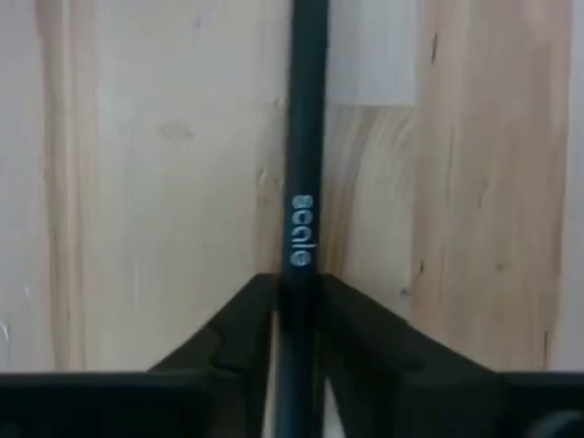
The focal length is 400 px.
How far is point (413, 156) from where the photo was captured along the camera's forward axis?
97 millimetres

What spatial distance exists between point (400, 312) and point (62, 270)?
0.084m

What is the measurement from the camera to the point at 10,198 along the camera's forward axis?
0.295ft

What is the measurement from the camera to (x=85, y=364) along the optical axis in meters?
0.095

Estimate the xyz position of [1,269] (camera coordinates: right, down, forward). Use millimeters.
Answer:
(-72, 12, 91)

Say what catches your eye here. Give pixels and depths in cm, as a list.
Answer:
- dark pen (302, 183): 9.1 cm

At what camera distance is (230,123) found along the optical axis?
91mm

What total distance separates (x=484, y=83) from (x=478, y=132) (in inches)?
0.47

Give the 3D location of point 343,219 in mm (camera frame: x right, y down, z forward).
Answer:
(12, 0, 95)

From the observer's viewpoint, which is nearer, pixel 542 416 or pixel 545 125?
pixel 542 416

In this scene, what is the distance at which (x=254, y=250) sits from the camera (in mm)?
94

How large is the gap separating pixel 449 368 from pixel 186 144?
6.9 cm

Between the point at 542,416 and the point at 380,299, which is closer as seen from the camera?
the point at 542,416

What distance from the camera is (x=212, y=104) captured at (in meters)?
0.090

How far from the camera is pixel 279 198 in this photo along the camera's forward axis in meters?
0.093

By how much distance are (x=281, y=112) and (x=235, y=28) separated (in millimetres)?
22

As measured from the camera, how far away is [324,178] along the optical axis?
94mm
